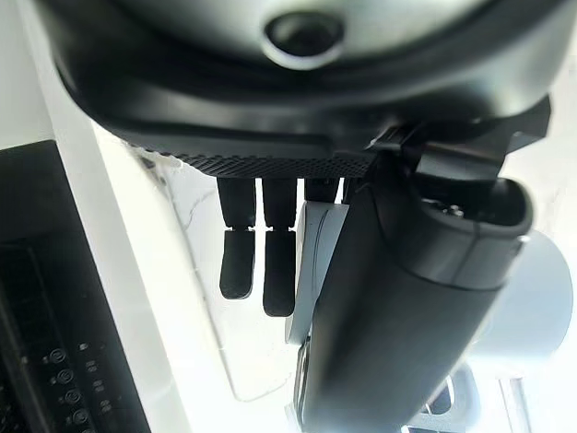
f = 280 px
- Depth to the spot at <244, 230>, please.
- 0.154m
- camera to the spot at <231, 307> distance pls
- 0.795m
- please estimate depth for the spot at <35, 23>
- 0.341m
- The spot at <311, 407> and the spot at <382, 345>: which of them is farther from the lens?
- The spot at <311, 407>
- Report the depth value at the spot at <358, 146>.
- 0.061m
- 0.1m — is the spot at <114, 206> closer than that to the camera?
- Nope
